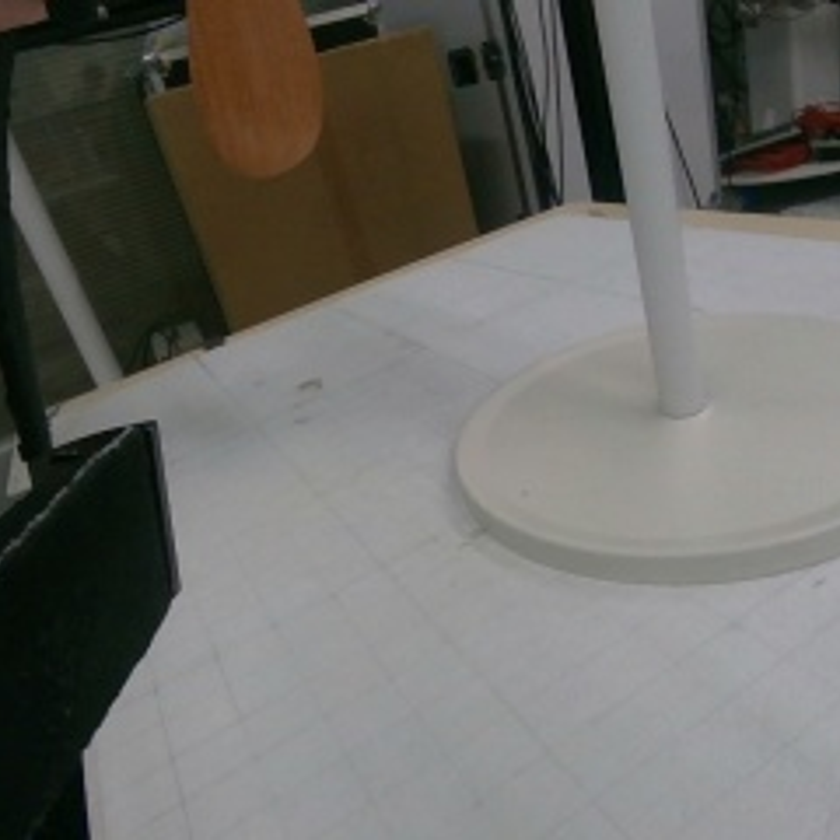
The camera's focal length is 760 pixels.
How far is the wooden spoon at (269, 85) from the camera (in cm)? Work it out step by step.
True size ≈ 5.3 cm
Opposite edges: (197, 91), (319, 82)
Size in pixels = √((319 - 197)² + (91 - 82)²) = 122 px
Depth = focal length · true size / size in pixels = 760 · 5.3 / 122 = 33.0 cm
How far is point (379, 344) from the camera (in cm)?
55.6
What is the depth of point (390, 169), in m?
2.152
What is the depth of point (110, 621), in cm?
7.0
